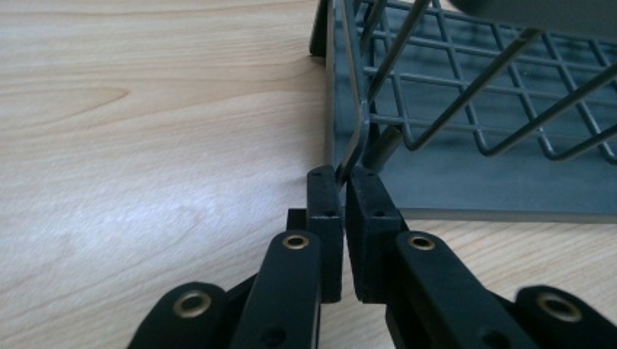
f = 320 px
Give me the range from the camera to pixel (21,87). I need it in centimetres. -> 13.1cm
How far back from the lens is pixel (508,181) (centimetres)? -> 15.1cm
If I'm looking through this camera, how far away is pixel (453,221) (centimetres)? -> 14.1cm
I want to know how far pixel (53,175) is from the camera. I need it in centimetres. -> 11.9cm
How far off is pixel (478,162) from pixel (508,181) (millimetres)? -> 17mm
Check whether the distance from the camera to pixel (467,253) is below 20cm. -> Yes
